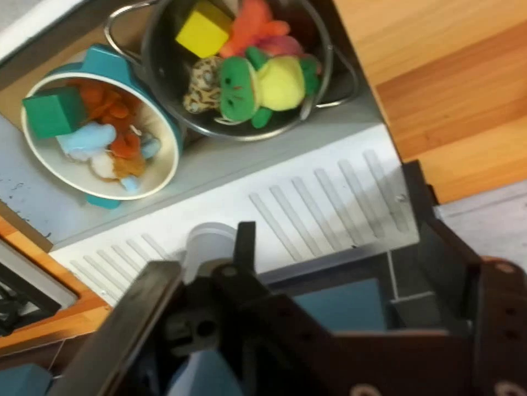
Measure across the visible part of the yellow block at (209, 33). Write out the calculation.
Physical span ≈ 3.1 cm
Opposite edges: (186, 18), (224, 43)
Apparent span = √((224 − 186)² + (43 − 18)²) = 45 px
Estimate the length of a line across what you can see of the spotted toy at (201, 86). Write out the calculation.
Physical span ≈ 4.0 cm
Opposite edges: (200, 113), (204, 58)
Apparent span = √((204 − 200)² + (113 − 58)²) = 55 px
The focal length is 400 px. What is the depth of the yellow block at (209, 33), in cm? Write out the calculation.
Distance = focal length × physical span / apparent span = 400 × 3.1 / 45 = 27.6 cm
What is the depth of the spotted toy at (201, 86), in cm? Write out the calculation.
Distance = focal length × physical span / apparent span = 400 × 4.0 / 55 = 29.1 cm
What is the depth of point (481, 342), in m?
0.080
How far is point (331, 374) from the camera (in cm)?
7.3
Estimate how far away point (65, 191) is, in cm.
43.3
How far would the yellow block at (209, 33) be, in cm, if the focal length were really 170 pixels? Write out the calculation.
Distance = focal length × physical span / apparent span = 170 × 3.1 / 45 = 11.7 cm
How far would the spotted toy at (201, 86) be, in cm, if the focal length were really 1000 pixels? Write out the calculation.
Distance = focal length × physical span / apparent span = 1000 × 4.0 / 55 = 72.7 cm
